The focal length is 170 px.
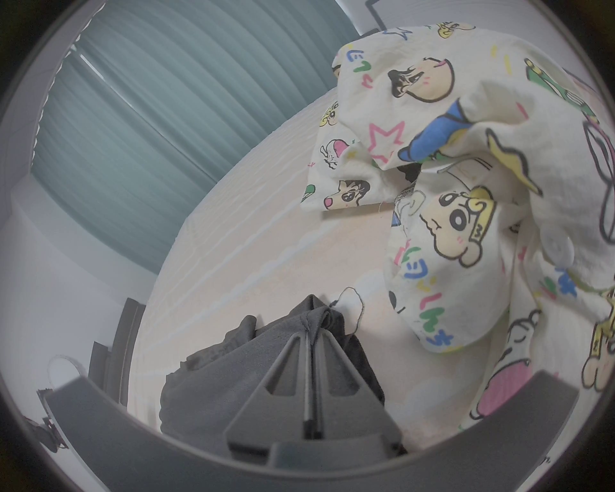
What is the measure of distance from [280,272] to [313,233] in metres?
0.054

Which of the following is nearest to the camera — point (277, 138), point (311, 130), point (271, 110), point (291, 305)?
point (291, 305)

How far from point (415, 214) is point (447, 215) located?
22 mm

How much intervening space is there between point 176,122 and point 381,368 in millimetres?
1661

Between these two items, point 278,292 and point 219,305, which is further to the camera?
point 219,305

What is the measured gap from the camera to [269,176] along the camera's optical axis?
1.197 ft

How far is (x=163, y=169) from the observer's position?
1068mm

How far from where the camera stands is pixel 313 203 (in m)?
0.148

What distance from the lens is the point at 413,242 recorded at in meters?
0.075

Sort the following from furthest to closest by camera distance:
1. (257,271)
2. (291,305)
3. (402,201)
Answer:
(257,271), (291,305), (402,201)

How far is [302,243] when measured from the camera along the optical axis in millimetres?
175

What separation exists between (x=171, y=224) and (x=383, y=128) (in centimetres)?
201.5

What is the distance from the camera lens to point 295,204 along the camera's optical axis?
22.4 centimetres

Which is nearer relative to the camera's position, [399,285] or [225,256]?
[399,285]

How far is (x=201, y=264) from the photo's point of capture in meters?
0.329

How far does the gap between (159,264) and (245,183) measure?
2.198 m

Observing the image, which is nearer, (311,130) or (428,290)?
(428,290)

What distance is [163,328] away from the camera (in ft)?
1.011

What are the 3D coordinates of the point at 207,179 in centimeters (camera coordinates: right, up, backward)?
(-87.7, 58.9, -126.7)

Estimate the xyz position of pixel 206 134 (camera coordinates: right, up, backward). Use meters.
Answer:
(-0.790, 0.876, -1.015)

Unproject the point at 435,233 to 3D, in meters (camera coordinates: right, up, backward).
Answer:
(0.059, 0.006, -0.065)

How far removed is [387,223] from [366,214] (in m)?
0.024

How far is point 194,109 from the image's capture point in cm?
85.7
